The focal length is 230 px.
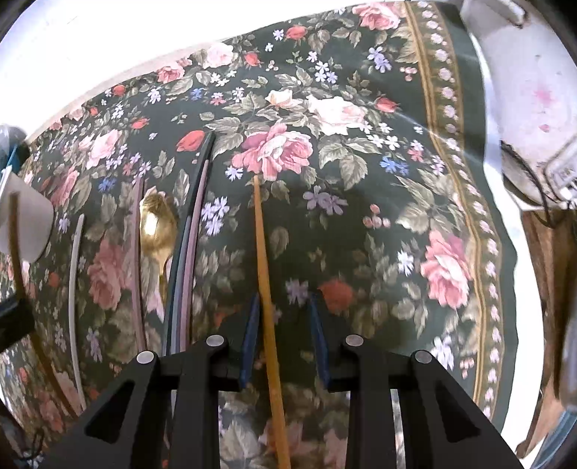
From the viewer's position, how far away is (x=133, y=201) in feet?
0.529

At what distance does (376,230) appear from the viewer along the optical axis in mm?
141

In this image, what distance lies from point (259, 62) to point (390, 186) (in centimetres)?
20.2

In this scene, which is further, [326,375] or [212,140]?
[212,140]

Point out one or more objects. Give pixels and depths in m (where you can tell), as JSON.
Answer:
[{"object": "dark chopstick", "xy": [181, 223], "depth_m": 0.149}, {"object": "gold spoon", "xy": [157, 226], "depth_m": 0.136}, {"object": "white chopstick", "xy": [73, 285]}, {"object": "tan chopstick", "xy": [263, 255], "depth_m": 0.130}]

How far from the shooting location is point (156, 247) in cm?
13.6

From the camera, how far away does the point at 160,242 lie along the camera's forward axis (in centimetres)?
13.6

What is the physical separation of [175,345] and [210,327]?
27mm

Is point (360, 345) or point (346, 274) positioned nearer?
point (360, 345)

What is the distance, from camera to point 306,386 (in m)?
0.109

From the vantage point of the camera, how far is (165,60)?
207mm

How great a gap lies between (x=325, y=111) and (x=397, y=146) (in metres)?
0.072

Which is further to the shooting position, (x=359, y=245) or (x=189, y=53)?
(x=189, y=53)

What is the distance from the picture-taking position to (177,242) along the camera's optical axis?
0.142 m

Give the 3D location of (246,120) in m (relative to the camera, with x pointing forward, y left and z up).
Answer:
(0.186, 0.037, 0.103)

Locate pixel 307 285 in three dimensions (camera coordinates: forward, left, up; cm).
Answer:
(12.7, -1.1, -2.8)

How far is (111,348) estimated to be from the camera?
119 millimetres

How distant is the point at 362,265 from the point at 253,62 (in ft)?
0.813
